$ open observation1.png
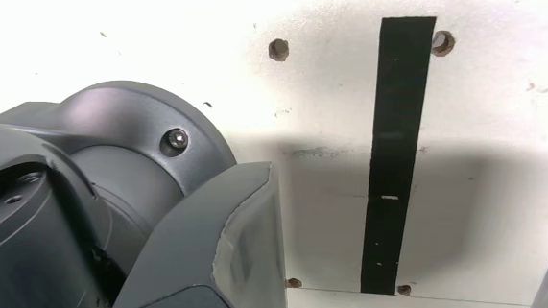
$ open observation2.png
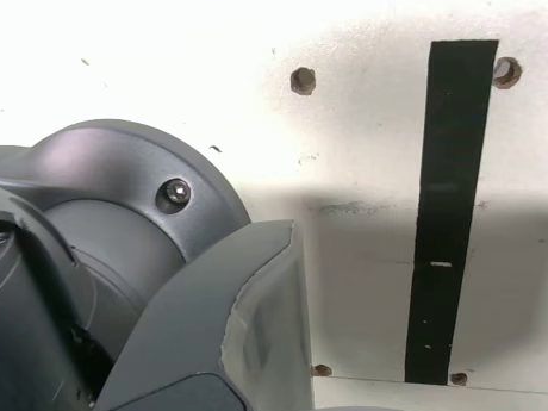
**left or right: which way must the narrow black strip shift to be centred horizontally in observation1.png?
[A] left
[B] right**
A

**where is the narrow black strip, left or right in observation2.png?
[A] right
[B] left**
A

